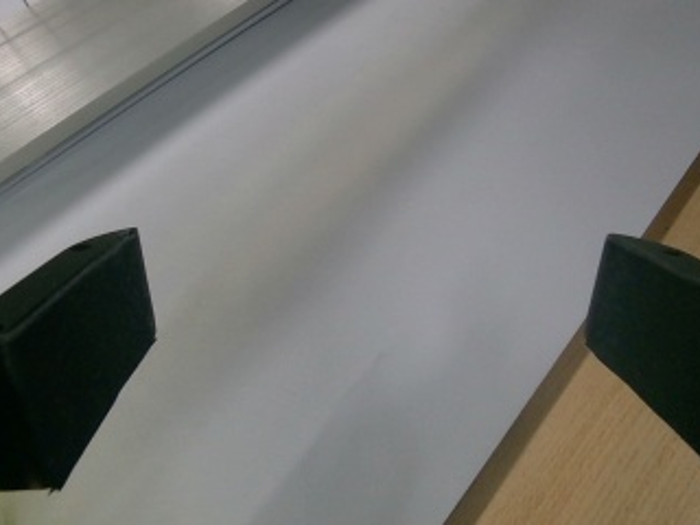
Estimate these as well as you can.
Query: From where the camera sits, does the spot at pixel (556, 112) lie nearer than the spot at pixel (182, 64)?
Result: Yes.
Query: Which is farther away in this picture, the spot at pixel (495, 132) or the spot at pixel (425, 434)?
Result: The spot at pixel (495, 132).
Query: Which is nearer to the camera, would you say: the spot at pixel (624, 77) or the spot at pixel (156, 31)?
Result: The spot at pixel (624, 77).
Query: depth of the spot at pixel (372, 147)
(in meters)
Result: 0.223 m.
